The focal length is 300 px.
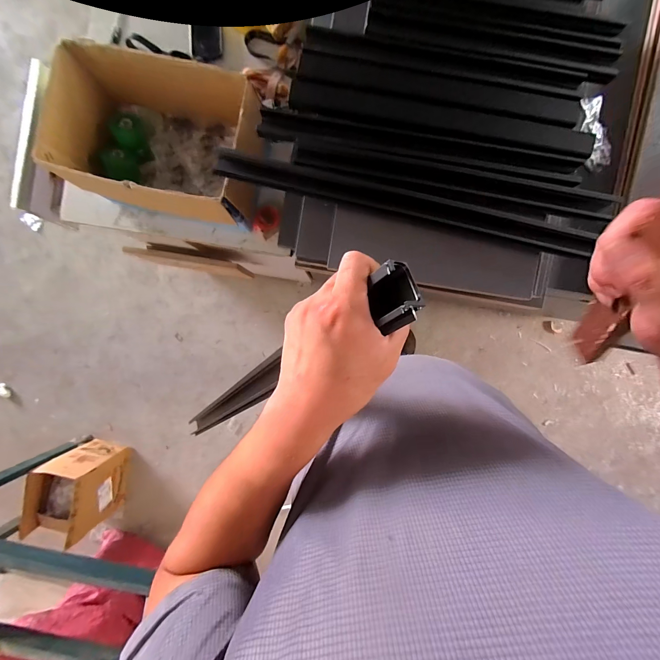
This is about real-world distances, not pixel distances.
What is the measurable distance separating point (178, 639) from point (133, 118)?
871mm

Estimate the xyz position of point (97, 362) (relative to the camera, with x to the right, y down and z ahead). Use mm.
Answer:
(-1116, 155, 1445)

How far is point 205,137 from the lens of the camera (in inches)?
27.29

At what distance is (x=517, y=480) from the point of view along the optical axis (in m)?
0.22

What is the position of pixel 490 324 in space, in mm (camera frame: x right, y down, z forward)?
(753, -24, 1415)

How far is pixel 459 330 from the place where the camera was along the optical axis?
144.5cm

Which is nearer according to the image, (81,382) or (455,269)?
(455,269)

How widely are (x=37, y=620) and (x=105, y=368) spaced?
0.92m

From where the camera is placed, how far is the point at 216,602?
0.802ft

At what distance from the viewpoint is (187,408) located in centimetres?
147.6

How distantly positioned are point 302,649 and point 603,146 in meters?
0.92

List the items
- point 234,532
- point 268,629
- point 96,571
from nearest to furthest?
point 268,629
point 234,532
point 96,571

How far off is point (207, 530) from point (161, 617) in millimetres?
65

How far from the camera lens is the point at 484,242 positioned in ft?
1.77

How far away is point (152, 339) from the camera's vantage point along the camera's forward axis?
1430 millimetres

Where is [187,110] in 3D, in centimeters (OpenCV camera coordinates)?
(-30.8, -47.3, 64.8)

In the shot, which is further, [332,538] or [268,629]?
[332,538]

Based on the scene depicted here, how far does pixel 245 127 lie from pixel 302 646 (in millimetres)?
675

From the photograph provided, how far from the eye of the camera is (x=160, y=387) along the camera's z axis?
4.748 ft

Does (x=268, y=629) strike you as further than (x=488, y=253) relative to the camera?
No

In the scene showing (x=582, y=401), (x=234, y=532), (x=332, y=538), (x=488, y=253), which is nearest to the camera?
(x=332, y=538)

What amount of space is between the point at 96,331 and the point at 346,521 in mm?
1667

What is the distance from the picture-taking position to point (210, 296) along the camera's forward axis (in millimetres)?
1432
